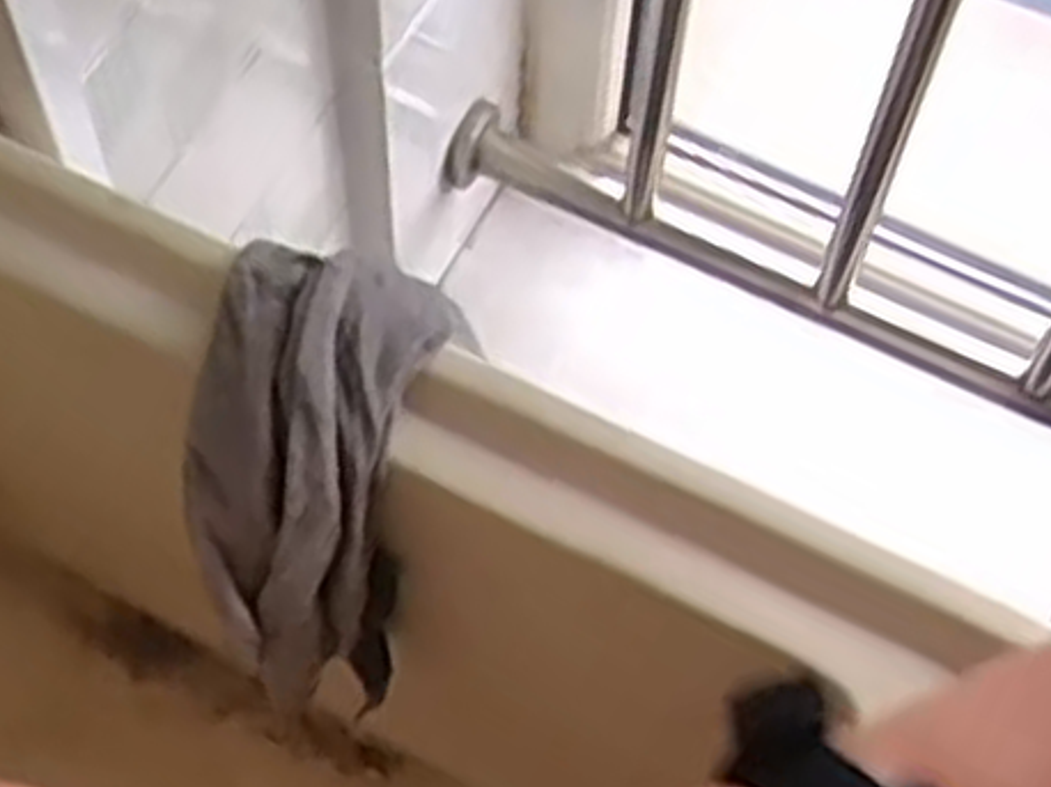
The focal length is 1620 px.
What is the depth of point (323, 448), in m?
0.548
